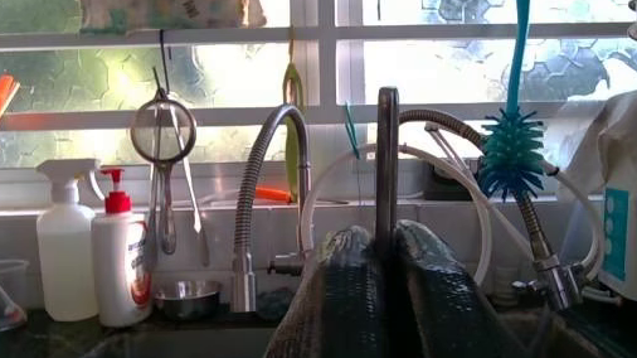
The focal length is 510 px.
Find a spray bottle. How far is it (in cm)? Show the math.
Location: (63, 226)
Endpoints: (69, 159), (69, 320)
Apparent span = 320 − 159 = 161 px
Physical span ≈ 19.3 cm
Distance = focal length × physical span ÷ apparent span = 510 × 19.3 ÷ 161 = 61.1 cm
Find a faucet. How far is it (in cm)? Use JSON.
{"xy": [283, 264], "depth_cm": 60.2}
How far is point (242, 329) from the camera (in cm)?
59.5
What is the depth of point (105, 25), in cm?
62.5
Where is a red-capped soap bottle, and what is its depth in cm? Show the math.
Location: (118, 230)
Endpoints: (114, 168), (125, 324)
Apparent span = √((125 − 114)² + (324 − 168)²) = 156 px
Physical span ≈ 18.2 cm
Distance = focal length × physical span ÷ apparent span = 510 × 18.2 ÷ 156 = 59.5 cm
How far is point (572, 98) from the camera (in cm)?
66.0
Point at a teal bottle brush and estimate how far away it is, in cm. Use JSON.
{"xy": [510, 163], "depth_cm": 46.3}
